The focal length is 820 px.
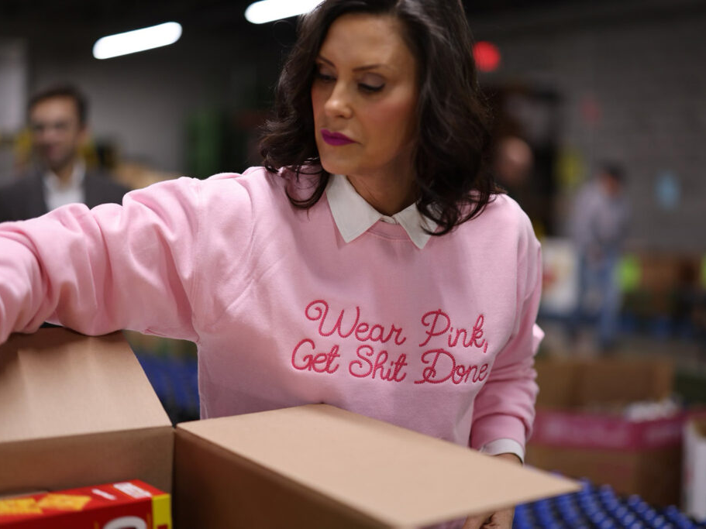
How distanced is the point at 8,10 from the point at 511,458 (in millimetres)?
12950

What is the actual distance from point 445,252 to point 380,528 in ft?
2.32

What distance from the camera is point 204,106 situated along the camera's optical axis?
1471cm

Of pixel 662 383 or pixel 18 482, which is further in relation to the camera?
pixel 662 383

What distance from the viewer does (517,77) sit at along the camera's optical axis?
1168cm

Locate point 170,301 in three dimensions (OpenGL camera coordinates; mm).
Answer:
(-293, -60, -1323)

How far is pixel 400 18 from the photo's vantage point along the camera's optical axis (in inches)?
50.9

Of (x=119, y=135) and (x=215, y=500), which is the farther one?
(x=119, y=135)

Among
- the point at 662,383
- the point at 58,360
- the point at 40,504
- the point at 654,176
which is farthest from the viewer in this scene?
the point at 654,176

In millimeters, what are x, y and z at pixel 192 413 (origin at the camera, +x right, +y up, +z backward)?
(-524, -489, -2698)

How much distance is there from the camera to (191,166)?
14268 millimetres

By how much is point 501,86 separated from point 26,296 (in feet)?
33.0

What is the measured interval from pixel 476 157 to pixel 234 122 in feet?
42.1

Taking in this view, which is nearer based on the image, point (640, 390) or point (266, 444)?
point (266, 444)

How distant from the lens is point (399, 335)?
1.36 meters

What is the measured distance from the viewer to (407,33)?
1299mm

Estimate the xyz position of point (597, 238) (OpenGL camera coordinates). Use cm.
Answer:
(267, 28, -897)

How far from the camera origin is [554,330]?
10393mm

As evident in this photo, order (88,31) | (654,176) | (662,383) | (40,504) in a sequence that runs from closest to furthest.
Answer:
(40,504)
(662,383)
(654,176)
(88,31)

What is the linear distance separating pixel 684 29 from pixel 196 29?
20.5ft

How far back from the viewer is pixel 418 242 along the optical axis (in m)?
1.41

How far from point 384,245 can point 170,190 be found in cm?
36

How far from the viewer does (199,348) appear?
1416 millimetres
